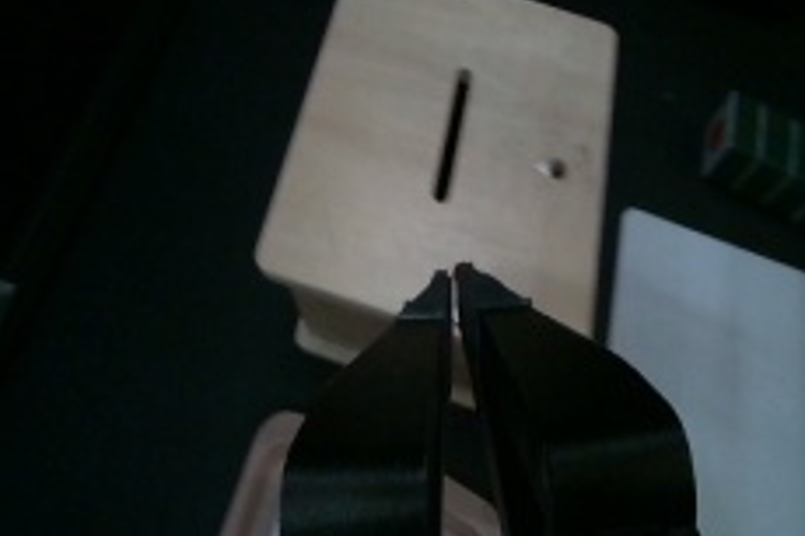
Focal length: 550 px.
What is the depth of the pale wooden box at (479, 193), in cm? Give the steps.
Physical size ≈ 14.6 cm
Opposite edges: (294, 137), (595, 229)
Size in the image = √((595 − 294)² + (229 − 137)²) = 315 px
Distance from the camera = focal length × physical size ÷ size in the image = 550 × 14.6 ÷ 315 = 25.5 cm
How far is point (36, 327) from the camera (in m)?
0.325
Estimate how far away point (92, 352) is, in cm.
32.4
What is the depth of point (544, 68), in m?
0.282
